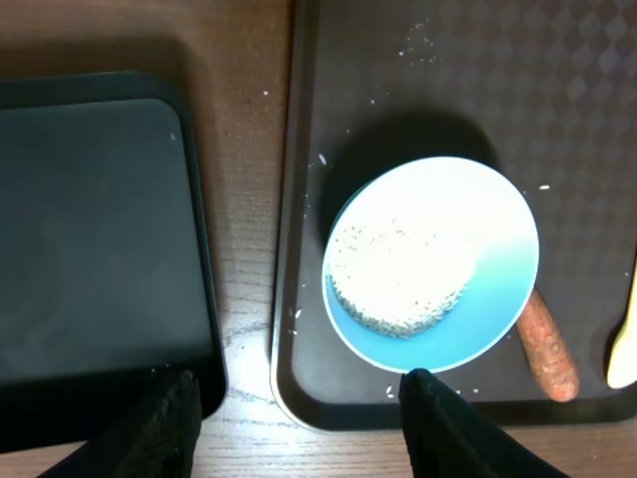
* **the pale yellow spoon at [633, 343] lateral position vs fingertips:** 242 millimeters right
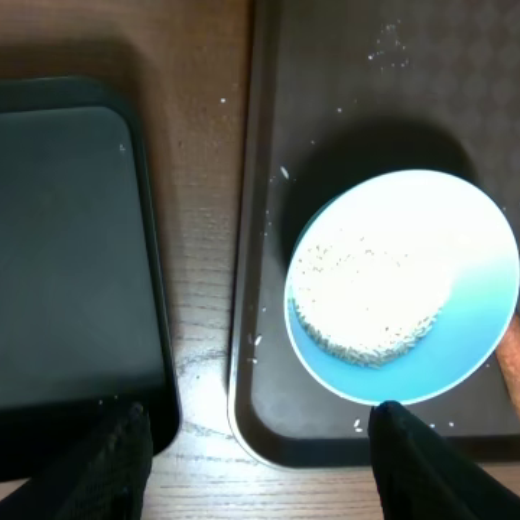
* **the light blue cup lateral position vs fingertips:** 81 millimeters right
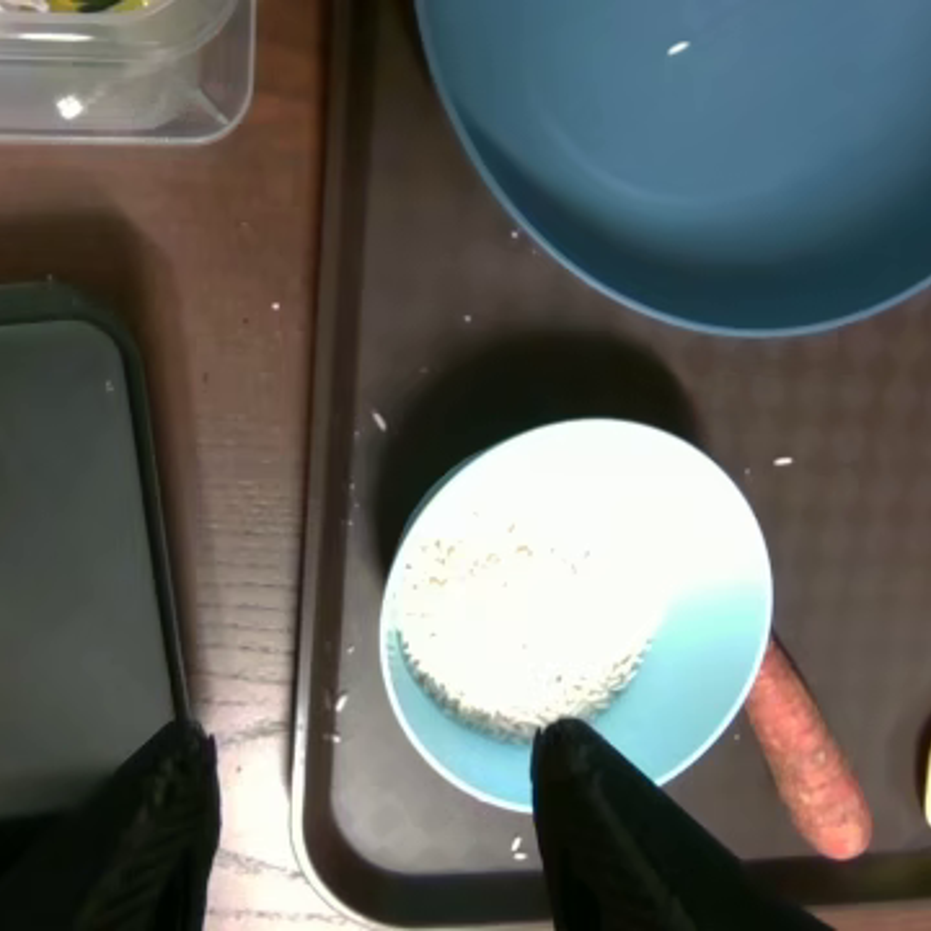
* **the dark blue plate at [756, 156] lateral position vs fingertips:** 127 millimeters right
